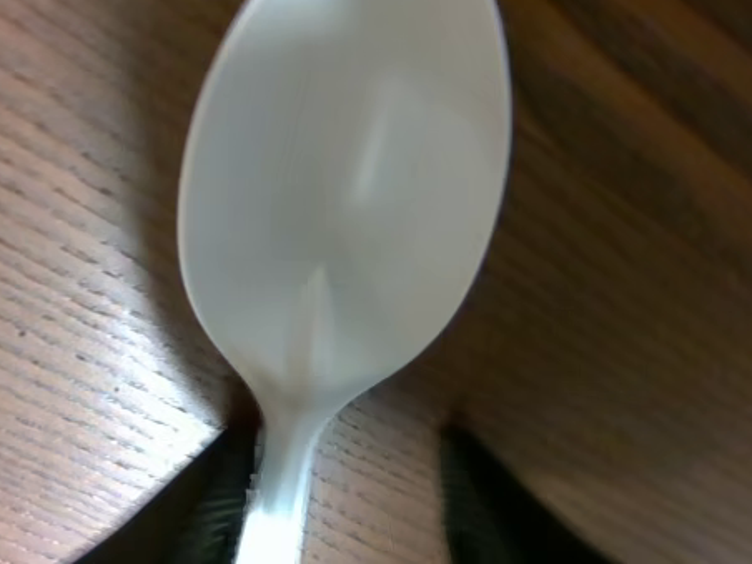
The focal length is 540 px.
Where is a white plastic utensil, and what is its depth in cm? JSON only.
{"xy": [351, 140], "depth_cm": 6.4}
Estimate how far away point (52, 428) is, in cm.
9.3
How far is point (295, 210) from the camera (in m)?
0.068
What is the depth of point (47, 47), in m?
0.068
